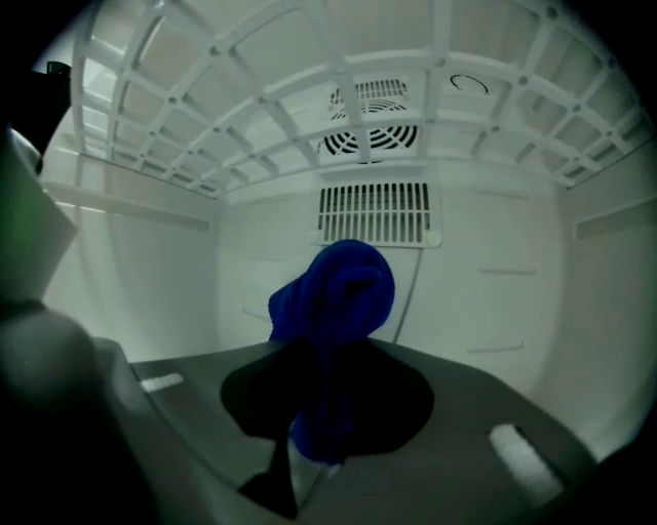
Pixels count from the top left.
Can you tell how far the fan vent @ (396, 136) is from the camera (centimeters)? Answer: 9.7
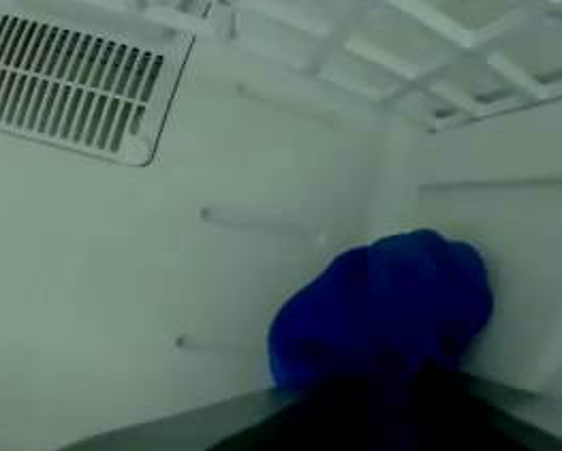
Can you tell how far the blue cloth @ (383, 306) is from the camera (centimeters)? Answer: 9.7
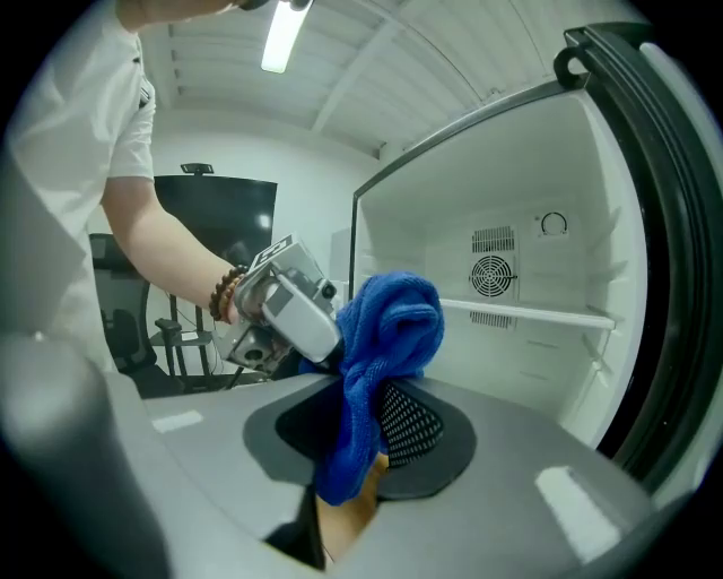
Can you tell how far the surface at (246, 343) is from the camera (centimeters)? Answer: 13.5
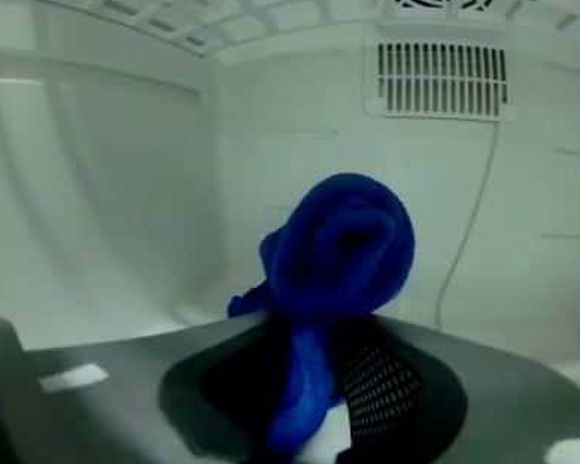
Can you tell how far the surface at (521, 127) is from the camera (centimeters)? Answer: 9.1
